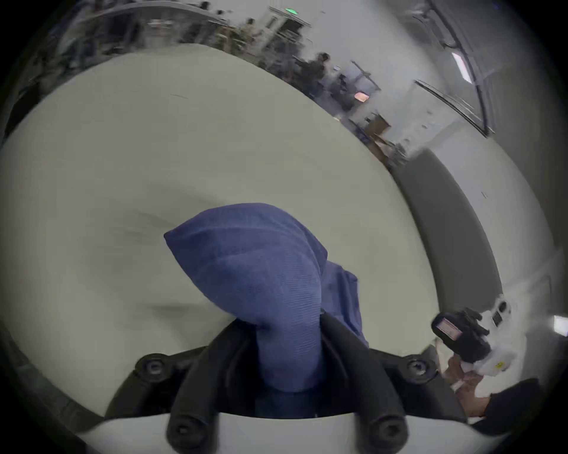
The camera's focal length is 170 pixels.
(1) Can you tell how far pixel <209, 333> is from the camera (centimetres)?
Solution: Close to 13.1 centimetres.
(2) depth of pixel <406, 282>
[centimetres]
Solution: Around 46.3 centimetres.
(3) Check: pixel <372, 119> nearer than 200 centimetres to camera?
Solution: No
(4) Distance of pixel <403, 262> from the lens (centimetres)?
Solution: About 51.2 centimetres.
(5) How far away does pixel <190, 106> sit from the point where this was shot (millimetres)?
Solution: I'd estimate 254 millimetres.
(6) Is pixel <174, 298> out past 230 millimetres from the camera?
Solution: No
